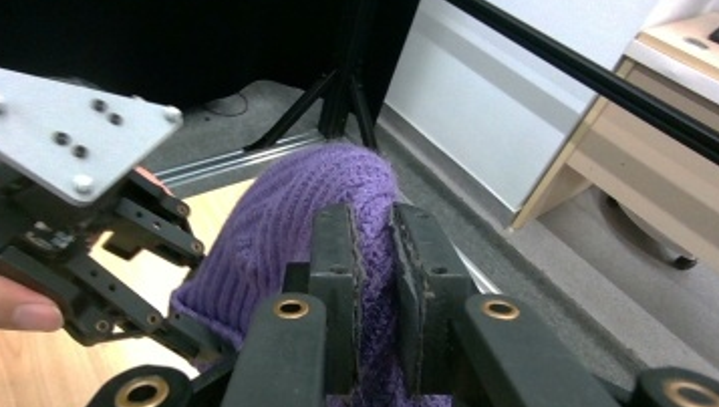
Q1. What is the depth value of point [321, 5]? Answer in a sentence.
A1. Looking through the camera, point [321, 5] is about 166.0 cm away.

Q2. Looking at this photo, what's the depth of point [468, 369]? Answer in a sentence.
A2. In camera coordinates, point [468, 369] has a depth of 7.2 cm.

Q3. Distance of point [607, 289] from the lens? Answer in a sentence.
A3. Looking through the camera, point [607, 289] is about 149.3 cm away.

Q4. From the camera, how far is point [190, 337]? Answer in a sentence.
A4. From where the picture was taken, point [190, 337] is about 20.6 cm away.

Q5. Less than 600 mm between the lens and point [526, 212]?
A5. no

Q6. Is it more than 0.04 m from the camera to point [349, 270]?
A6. yes

